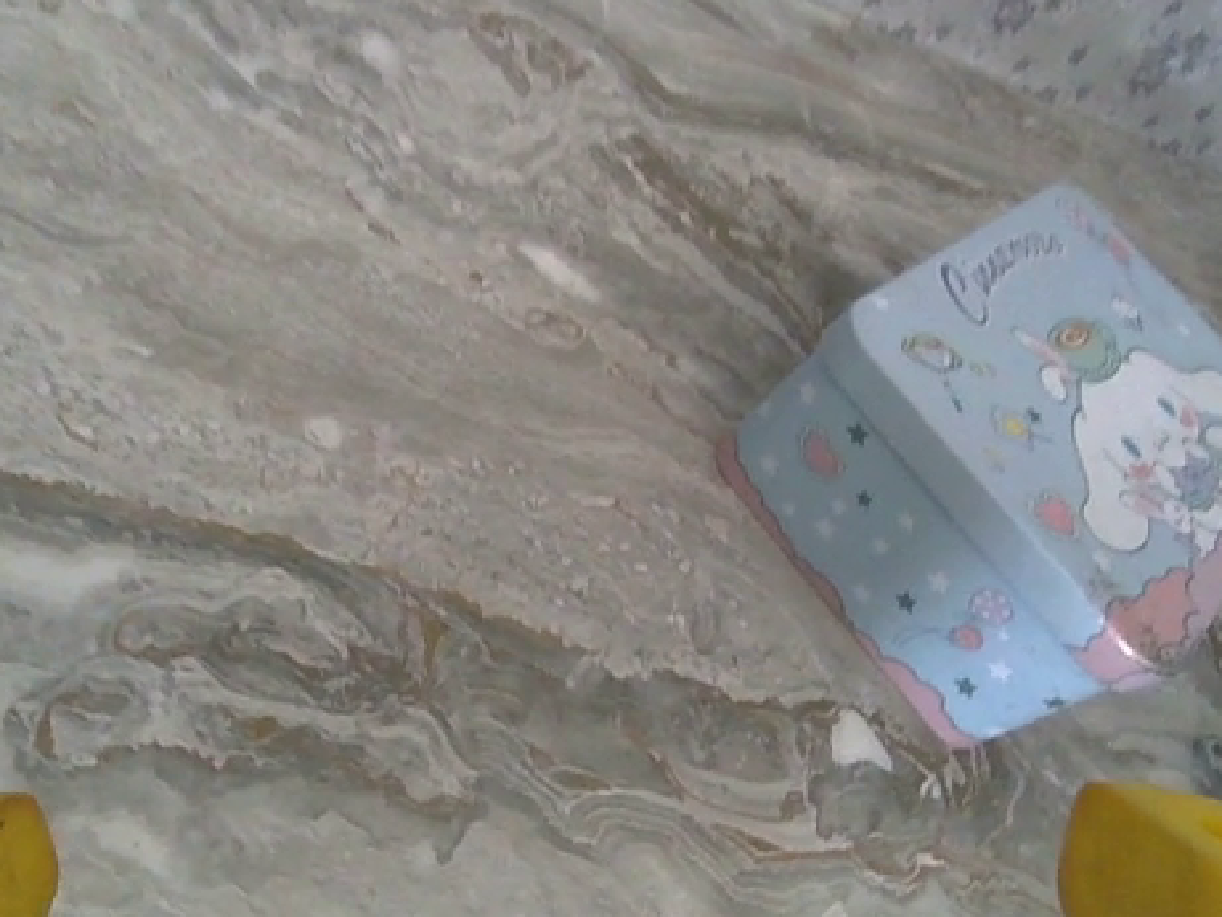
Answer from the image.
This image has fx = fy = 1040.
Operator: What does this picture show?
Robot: A light-blue box decorated with a white long-eared cartoon character, stars and strawberries sits on a swirly grey-brown stone-patterned surface, with yellow gripper tips at the lower edges.
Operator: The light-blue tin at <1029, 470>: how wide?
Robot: approximately 125 millimetres
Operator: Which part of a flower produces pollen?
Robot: The anther
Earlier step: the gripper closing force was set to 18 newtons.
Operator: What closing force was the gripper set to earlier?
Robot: 18 newtons
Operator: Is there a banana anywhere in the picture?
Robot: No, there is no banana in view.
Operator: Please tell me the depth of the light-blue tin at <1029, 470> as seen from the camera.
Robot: approximately 283 millimetres
